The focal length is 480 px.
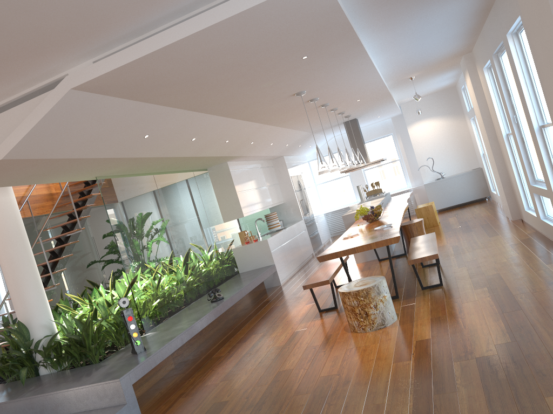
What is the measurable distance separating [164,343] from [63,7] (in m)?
3.26

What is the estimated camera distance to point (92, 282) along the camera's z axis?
302 inches

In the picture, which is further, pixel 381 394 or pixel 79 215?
pixel 79 215

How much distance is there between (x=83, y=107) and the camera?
3517mm

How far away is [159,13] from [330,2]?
1087 mm

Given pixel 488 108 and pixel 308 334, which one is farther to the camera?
pixel 488 108

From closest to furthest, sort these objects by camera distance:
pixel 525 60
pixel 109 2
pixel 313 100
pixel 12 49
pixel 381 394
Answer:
pixel 109 2, pixel 12 49, pixel 381 394, pixel 525 60, pixel 313 100

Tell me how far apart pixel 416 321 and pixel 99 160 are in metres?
3.32

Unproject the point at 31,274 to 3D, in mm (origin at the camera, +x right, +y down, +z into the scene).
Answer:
(-2605, 721, 5093)

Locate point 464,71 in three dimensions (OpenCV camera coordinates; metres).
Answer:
(3.09, -2.23, 7.85)

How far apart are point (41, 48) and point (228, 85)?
1761 millimetres

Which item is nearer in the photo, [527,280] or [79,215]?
[527,280]

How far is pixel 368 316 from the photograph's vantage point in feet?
14.3

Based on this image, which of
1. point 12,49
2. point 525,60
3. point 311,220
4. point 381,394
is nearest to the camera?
point 12,49

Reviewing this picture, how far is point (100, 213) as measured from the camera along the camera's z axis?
29.9 ft

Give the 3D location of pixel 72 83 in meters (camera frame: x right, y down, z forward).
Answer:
(-1.36, -0.82, 3.20)

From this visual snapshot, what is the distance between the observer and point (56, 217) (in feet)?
25.1

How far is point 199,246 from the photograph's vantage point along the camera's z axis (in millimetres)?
7253

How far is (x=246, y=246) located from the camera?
8191mm

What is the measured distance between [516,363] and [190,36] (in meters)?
2.85

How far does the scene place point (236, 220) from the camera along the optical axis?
8841 mm

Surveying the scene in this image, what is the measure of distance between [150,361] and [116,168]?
218 centimetres

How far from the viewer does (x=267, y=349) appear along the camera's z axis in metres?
4.79
